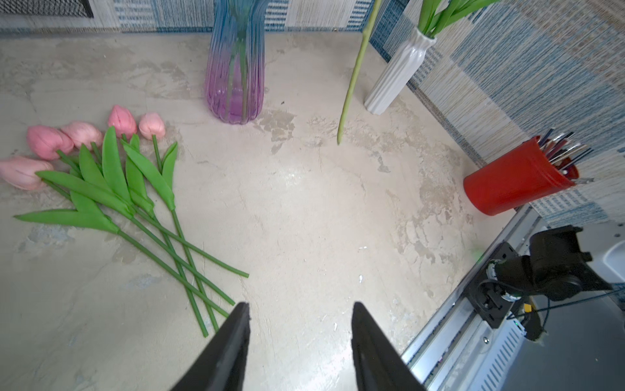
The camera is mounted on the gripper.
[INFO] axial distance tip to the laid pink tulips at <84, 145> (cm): 22.1
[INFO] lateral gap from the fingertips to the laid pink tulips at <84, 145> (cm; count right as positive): -28.9
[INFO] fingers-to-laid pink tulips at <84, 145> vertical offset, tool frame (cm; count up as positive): 0.6
